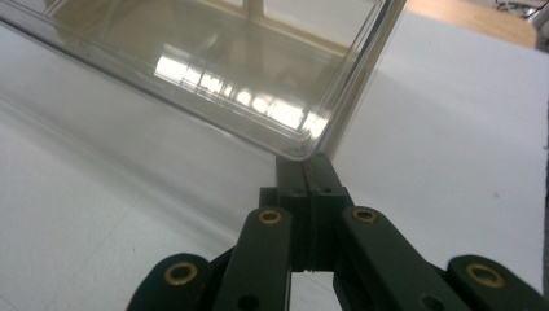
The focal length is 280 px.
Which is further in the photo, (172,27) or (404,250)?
(172,27)

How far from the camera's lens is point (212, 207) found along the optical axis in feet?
0.612

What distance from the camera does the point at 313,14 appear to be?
0.291 m

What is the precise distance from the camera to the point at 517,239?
0.602 ft

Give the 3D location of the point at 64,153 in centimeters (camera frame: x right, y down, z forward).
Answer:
(-15.3, -0.1, 20.3)

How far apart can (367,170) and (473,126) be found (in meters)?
0.106

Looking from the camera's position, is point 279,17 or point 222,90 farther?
point 279,17

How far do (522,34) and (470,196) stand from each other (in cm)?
27.1

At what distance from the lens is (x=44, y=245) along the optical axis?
17.1 centimetres

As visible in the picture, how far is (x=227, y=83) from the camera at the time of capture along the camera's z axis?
23.9cm

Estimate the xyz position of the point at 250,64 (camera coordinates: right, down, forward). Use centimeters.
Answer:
(-2.1, -8.1, 25.2)

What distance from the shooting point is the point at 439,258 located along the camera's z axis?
0.175m

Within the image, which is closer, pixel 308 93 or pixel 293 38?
pixel 308 93

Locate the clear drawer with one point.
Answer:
[214, 71]

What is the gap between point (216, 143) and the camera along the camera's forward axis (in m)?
0.212

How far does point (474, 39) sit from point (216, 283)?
0.349 meters

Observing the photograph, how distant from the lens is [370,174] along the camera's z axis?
0.204 meters

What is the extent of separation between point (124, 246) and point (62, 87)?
0.155m
